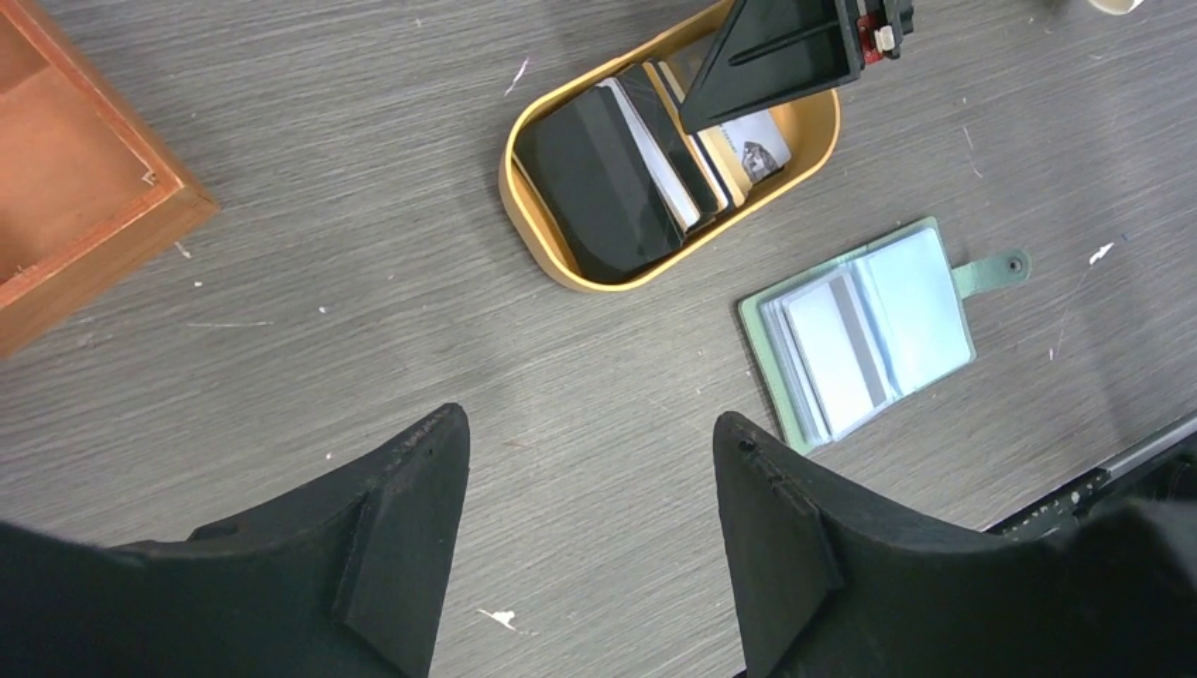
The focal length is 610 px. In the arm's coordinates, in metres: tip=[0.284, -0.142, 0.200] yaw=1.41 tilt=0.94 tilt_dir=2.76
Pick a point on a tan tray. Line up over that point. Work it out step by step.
Tan tray: at (808, 116)
Where the gripper would land: (493, 387)
Error right in the image ~ 0.173 m
Error up in the image ~ 0.154 m
Image right, in the arm's axes = (cos(yaw), sin(yaw)) = (cos(1.41), sin(1.41)) = (0.160, 0.987)
Image up, in the arm's axes = (-sin(yaw), cos(yaw)) = (-0.987, 0.160)
Move = error right * image right + error up * image up = 0.173 * (0.160, 0.987) + 0.154 * (-0.987, 0.160) = (-0.124, 0.195) m
Goal = tip + move = (0.284, -0.142) + (-0.124, 0.195) = (0.160, 0.053) m
Length of the move = sqrt((-0.124)**2 + 0.195**2) = 0.231 m
Lined up already (within 0.02 m)? 0.231 >= 0.02, so no
